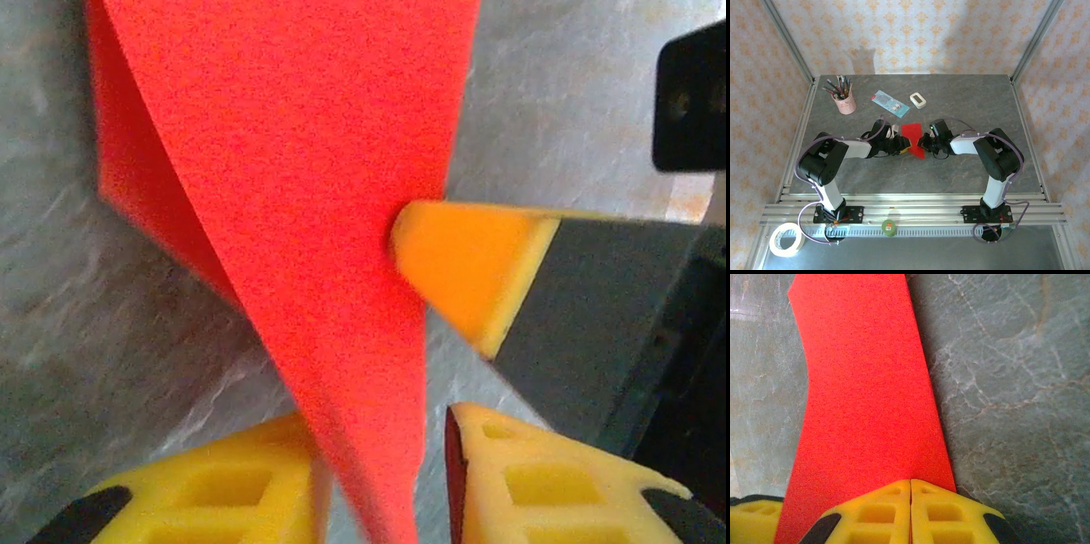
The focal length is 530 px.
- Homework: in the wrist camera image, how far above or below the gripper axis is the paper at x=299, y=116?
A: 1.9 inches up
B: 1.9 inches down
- A
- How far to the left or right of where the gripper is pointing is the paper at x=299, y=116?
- 0.7 inches to the left.
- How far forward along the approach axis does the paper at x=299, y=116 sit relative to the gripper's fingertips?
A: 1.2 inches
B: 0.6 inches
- A
